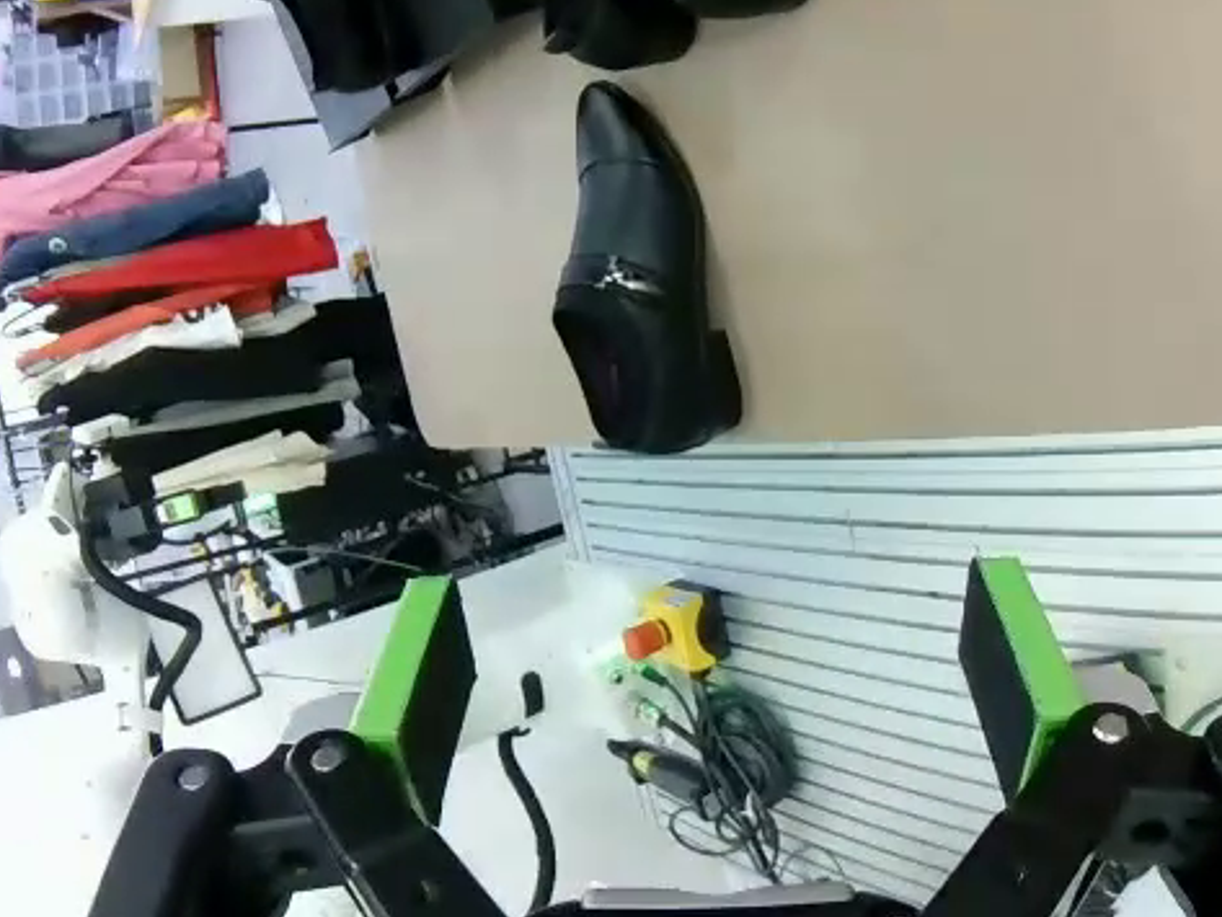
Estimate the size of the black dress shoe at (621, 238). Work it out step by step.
Physical span: about 26.6 cm
Opposite edges: (590, 87), (667, 451)
Apparent span = sqrt((667 - 590)^2 + (451 - 87)^2) = 372 px
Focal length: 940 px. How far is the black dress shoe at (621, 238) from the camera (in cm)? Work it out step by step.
Distance = focal length * physical span / apparent span = 940 * 26.6 / 372 = 67.2 cm
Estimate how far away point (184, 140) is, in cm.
201.7
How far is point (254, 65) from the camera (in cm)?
500.5
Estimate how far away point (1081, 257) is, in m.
0.436
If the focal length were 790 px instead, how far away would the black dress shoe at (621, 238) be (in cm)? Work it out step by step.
Distance = focal length * physical span / apparent span = 790 * 26.6 / 372 = 56.5 cm
